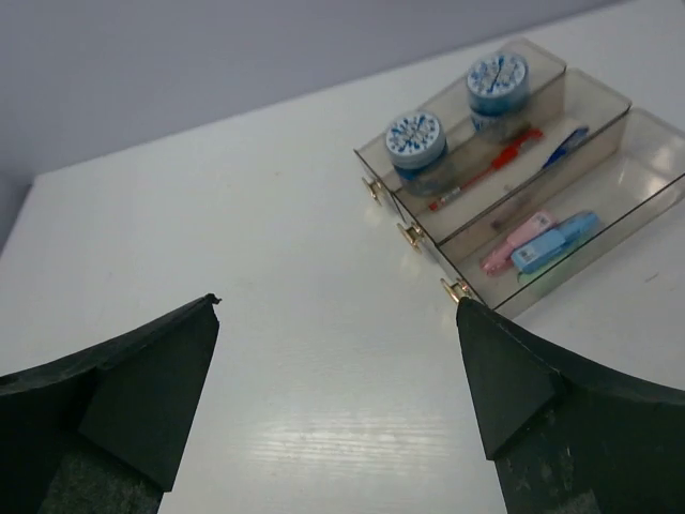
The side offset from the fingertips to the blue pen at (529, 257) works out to 17.4cm to the right.
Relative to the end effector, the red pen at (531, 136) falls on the right.
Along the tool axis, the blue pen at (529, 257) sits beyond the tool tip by 17.5cm.
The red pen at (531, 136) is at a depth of 47.5cm.
